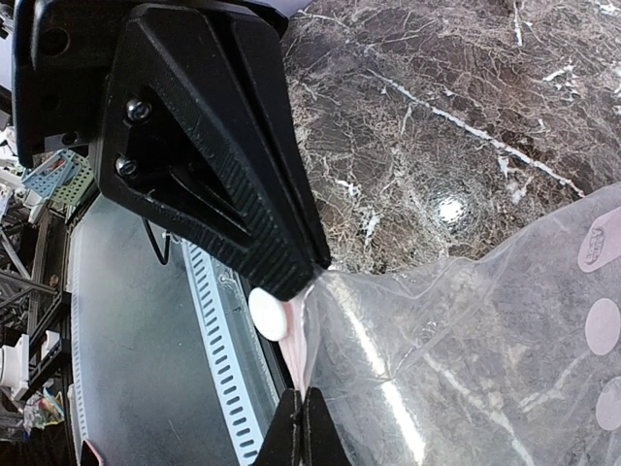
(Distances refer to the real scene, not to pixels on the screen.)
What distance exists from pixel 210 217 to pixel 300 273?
0.103 feet

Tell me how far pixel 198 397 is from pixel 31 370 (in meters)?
0.648

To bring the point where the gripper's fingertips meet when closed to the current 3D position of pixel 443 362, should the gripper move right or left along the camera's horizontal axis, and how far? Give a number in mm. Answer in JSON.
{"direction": "right", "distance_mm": 99}

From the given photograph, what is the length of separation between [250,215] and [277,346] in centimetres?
23.3

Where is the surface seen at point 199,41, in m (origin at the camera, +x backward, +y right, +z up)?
(-0.069, -0.025, 0.047)

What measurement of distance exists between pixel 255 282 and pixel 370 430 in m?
0.189

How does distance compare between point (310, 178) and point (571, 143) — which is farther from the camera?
point (310, 178)

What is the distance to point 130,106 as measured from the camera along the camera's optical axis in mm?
74

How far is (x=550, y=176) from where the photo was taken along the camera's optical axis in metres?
0.203

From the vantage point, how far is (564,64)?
0.217 m

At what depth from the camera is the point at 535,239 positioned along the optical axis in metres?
0.198

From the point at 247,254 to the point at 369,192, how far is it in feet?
0.732

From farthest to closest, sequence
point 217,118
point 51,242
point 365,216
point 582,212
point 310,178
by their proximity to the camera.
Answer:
point 51,242
point 310,178
point 365,216
point 582,212
point 217,118

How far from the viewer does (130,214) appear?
527 mm

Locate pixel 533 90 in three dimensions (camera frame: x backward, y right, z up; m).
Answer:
(-0.230, 0.208, 0.128)

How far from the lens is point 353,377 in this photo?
22.9cm

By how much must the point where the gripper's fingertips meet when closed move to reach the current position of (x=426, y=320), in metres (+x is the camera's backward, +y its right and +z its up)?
(-0.128, 0.089, -0.011)

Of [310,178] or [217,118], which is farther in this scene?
[310,178]

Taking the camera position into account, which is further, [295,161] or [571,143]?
[571,143]

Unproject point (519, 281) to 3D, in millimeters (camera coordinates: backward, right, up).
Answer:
(-196, 152, -33)

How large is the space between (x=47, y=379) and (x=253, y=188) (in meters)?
0.819

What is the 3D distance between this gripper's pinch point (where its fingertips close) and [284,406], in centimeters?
1.6

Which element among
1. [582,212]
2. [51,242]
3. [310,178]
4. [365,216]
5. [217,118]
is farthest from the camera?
[51,242]

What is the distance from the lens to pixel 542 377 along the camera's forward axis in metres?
0.164

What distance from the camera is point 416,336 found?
221 mm

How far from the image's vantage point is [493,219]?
0.725ft

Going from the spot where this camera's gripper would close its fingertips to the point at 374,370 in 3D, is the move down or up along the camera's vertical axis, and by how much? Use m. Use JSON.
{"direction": "down", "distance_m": 0.048}
